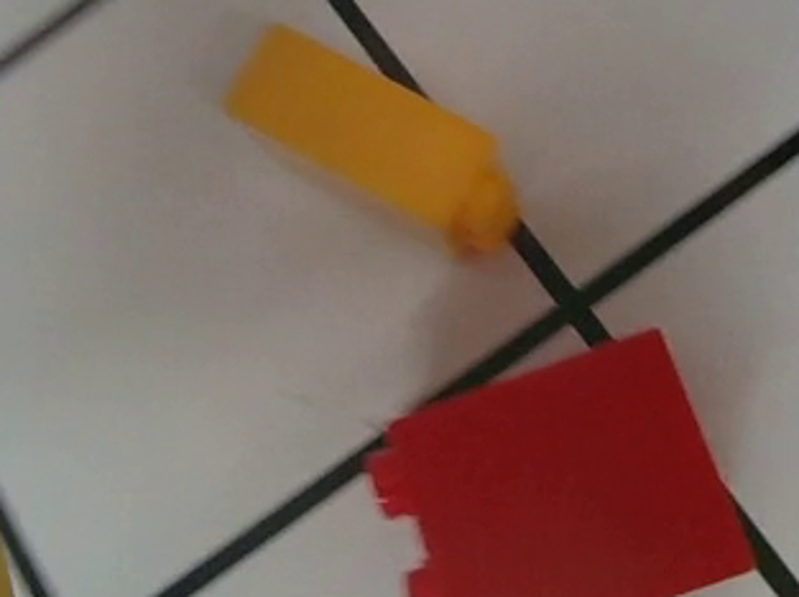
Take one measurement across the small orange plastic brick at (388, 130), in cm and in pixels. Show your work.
True span ≈ 1.6 cm
Edges: (355, 187), (411, 92)
Span in pixels = √((411 − 355)² + (187 − 92)²) = 110 px
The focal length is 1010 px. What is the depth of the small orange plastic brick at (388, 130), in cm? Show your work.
Depth = focal length × true span / span in pixels = 1010 × 1.6 / 110 = 14.7 cm
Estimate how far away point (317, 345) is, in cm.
16.9
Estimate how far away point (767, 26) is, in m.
0.169
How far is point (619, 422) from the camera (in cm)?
12.9
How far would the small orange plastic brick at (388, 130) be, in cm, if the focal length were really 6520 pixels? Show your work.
Depth = focal length × true span / span in pixels = 6520 × 1.6 / 110 = 94.8 cm
